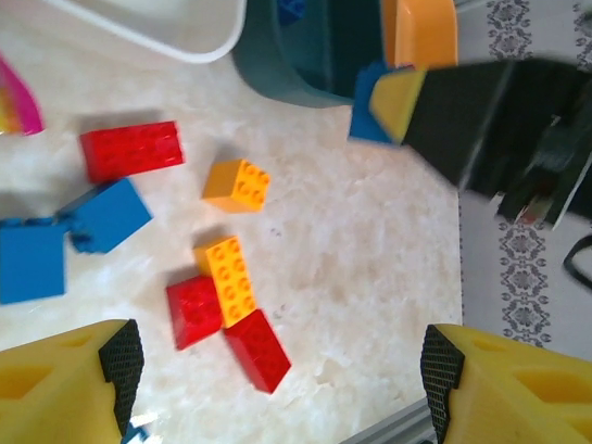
For a person standing opposite the camera and facing it, which side of the small blue brick located at x=103, y=218 is the orange lego located at x=236, y=188 on from their point of view, right or left?
Left.
To push the small blue brick located at x=103, y=218 out of the shot without it ever being centred, should the camera turn left or right?
Right.
